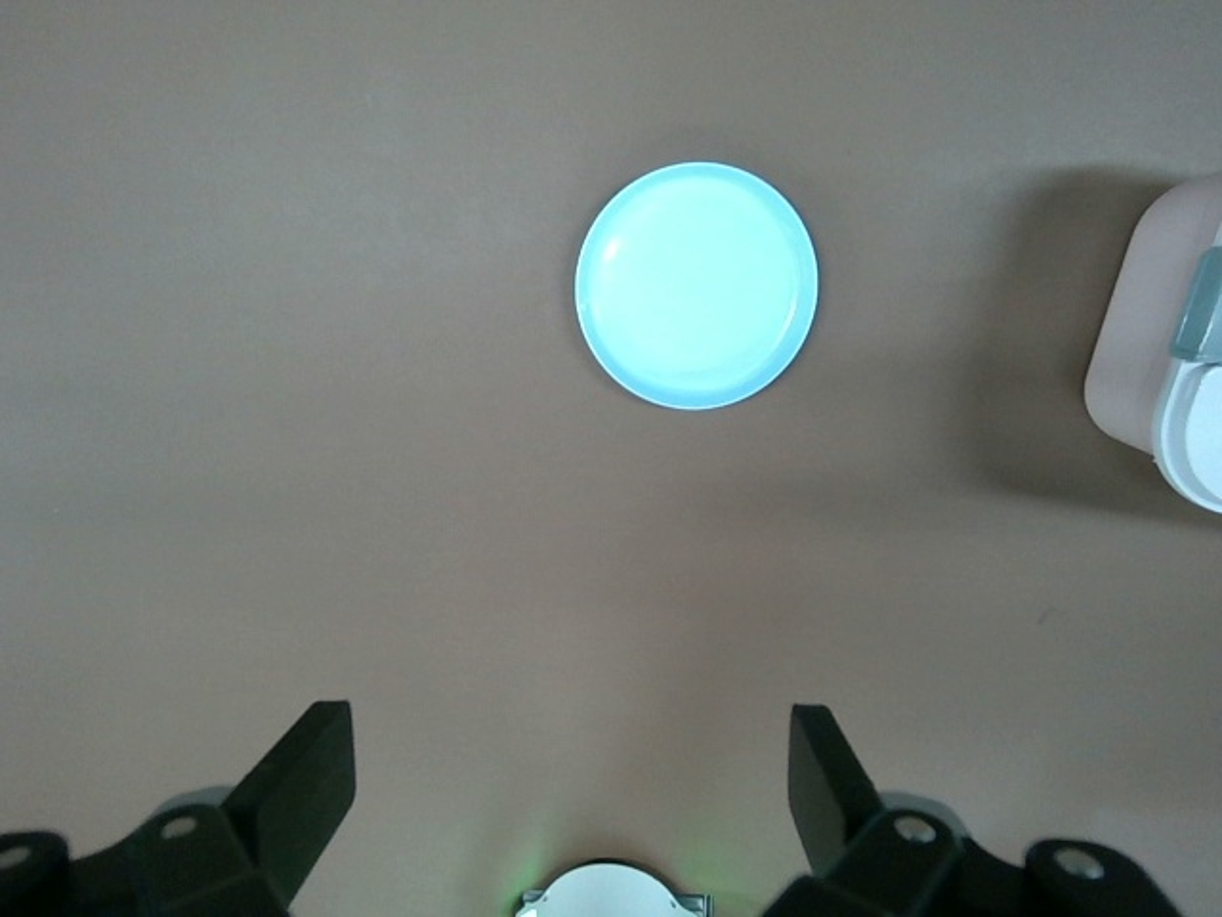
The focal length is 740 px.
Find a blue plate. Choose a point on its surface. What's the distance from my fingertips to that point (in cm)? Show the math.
Where the fingertips would meet: at (570, 746), depth ≈ 16.4 cm
Blue plate: at (697, 268), depth ≈ 57.6 cm
Ahead = object depth - fingertip depth = 57.6 - 16.4 = 41.2 cm
Right of the fingertips ≈ 7.3 cm
Down from the fingertips ≈ -21.7 cm
Total distance = sqrt(ahead^2 + right^2 + down^2) = sqrt(41.2^2 + 7.3^2 + (-21.7)^2) = 47.1 cm
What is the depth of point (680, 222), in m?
0.57
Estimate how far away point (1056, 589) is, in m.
0.63
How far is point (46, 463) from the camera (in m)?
0.66
